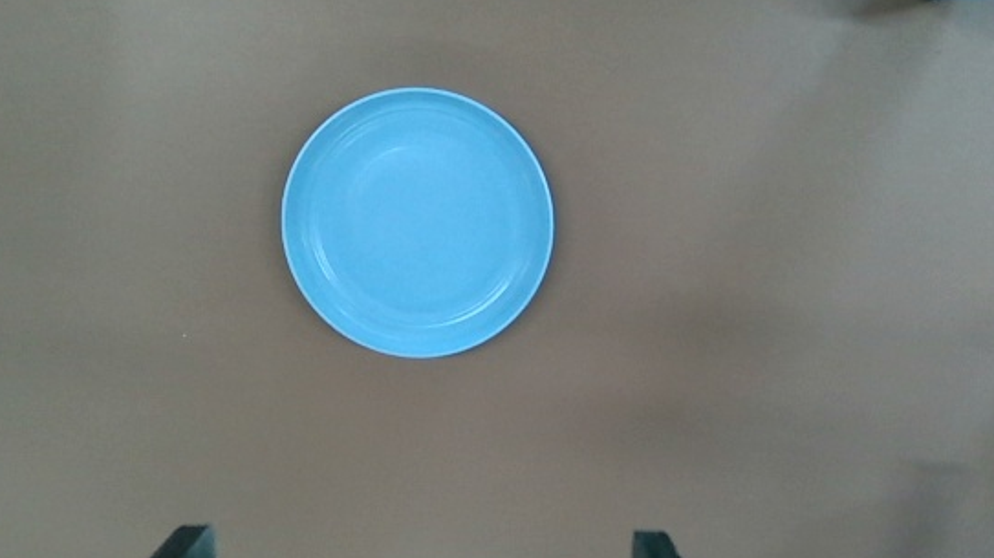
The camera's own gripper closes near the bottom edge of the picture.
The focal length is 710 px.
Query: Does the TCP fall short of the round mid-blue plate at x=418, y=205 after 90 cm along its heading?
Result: No.
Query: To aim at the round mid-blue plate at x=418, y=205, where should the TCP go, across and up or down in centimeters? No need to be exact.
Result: 3 left / 8 up
